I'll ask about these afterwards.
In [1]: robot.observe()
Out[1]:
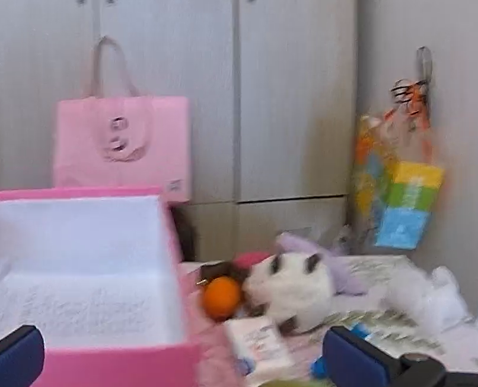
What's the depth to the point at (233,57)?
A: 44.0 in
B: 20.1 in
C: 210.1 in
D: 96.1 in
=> A
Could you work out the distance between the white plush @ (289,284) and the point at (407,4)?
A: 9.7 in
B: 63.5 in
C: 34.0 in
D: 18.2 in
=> C
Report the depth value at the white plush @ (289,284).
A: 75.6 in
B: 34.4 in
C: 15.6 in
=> C
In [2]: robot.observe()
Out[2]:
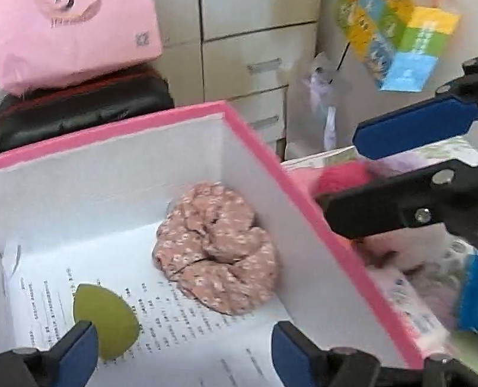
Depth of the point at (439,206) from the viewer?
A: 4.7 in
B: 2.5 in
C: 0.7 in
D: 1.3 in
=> A
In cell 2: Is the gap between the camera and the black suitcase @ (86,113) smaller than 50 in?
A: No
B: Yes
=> B
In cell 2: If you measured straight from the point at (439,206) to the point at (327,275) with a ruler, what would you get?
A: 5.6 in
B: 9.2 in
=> A
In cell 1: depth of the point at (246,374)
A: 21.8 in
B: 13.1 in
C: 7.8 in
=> B
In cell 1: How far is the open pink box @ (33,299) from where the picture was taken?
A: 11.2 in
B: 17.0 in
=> B
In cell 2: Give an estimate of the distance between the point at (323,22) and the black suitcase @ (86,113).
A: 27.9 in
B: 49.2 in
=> A
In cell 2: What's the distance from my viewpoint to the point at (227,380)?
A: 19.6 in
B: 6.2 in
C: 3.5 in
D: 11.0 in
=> D
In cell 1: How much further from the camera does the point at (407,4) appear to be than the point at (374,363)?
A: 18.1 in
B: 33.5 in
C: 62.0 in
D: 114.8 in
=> B
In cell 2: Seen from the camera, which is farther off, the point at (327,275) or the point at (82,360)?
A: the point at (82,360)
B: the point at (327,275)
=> B
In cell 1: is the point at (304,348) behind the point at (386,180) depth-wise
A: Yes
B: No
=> B
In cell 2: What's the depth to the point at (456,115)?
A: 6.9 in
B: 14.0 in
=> A
